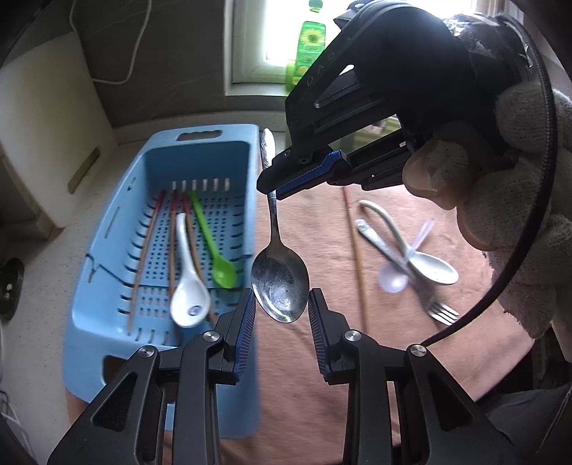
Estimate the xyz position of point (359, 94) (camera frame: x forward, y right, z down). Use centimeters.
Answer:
(7.7, 3.3, -6.2)

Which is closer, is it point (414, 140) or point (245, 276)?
point (414, 140)

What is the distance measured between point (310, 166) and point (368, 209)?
19.4cm

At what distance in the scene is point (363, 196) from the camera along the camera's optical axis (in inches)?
12.06

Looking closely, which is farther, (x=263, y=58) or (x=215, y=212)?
(x=263, y=58)

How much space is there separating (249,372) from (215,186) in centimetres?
27.5

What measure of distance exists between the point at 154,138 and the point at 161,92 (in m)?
0.176

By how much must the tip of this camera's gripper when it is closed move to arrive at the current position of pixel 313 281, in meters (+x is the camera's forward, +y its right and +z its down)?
(0.095, 0.033, 0.011)

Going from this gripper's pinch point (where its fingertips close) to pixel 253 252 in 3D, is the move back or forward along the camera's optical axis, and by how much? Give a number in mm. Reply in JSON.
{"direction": "forward", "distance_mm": 48}

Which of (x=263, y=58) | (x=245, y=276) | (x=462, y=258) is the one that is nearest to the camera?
(x=245, y=276)

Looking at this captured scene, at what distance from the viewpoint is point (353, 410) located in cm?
4.6

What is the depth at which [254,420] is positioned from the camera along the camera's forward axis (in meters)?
0.104

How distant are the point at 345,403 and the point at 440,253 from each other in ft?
0.773

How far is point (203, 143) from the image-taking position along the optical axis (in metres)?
0.277

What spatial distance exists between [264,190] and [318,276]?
0.118m

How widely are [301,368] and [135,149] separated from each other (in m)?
0.531

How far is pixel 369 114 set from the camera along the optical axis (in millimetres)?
86

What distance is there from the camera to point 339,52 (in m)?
0.061

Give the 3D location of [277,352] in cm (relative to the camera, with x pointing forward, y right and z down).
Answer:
(18.2, -0.4, 10.5)

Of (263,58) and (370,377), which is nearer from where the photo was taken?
(370,377)

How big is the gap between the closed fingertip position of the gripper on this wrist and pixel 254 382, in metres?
0.063

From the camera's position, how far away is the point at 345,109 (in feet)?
0.283

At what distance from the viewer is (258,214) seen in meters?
0.276

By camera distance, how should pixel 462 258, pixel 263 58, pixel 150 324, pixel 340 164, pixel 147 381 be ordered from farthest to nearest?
pixel 263 58 → pixel 462 258 → pixel 150 324 → pixel 340 164 → pixel 147 381

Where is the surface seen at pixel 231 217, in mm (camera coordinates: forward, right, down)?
(292, -68, -27)

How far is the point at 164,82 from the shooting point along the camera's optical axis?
0.329 m

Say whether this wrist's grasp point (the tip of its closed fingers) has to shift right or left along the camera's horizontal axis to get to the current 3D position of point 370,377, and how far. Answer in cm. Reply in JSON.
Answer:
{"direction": "right", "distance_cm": 2.8}
